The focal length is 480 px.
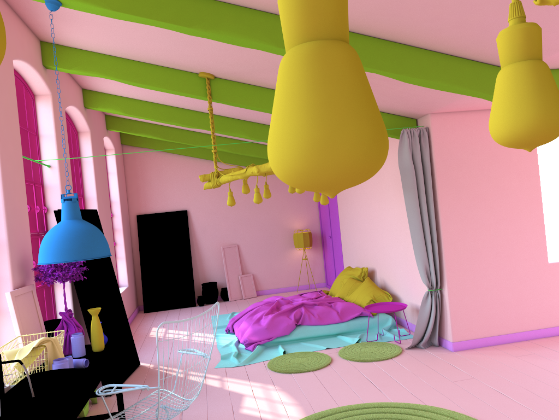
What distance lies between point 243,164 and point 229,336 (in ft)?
15.9

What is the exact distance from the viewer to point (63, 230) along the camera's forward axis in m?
3.53

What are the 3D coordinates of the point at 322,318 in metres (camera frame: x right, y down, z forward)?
(0.64, 1.53, 7.26)

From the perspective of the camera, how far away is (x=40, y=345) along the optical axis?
3561 mm

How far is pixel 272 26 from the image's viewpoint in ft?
12.8

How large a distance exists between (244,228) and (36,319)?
293 inches

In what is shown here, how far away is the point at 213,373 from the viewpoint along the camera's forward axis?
603cm

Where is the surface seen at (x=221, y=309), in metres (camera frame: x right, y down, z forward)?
(-1.23, 1.99, 10.26)

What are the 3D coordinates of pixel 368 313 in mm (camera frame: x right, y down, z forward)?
(1342, 1481, 7326)

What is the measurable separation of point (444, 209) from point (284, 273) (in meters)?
6.25

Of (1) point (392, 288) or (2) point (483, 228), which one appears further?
(1) point (392, 288)

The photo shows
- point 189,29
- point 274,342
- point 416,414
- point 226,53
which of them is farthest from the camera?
point 274,342

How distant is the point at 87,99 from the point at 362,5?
5.35 meters

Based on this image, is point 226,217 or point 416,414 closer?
point 416,414

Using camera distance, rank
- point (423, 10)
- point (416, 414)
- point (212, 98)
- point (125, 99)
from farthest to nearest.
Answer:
point (125, 99), point (212, 98), point (416, 414), point (423, 10)

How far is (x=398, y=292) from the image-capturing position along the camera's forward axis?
745cm

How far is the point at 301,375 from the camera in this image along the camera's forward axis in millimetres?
5602

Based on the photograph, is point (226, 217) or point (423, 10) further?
point (226, 217)

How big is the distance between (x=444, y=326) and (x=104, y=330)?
4211mm

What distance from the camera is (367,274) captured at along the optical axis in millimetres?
8371

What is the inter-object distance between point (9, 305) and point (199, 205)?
297 inches

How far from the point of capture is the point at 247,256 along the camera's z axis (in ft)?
38.0

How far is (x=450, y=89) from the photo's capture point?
4241 millimetres
